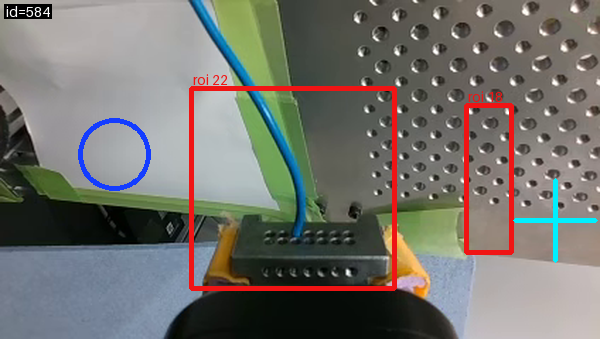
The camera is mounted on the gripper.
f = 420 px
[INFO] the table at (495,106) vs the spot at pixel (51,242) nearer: The table at (495,106).
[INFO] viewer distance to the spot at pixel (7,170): 47.3 cm.
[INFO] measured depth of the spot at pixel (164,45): 27.9 cm.
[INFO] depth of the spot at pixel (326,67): 25.5 cm.
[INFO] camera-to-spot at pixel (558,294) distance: 37.4 cm.
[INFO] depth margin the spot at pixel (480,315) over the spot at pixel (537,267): 7.8 cm.
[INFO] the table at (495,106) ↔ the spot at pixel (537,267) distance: 17.9 cm.
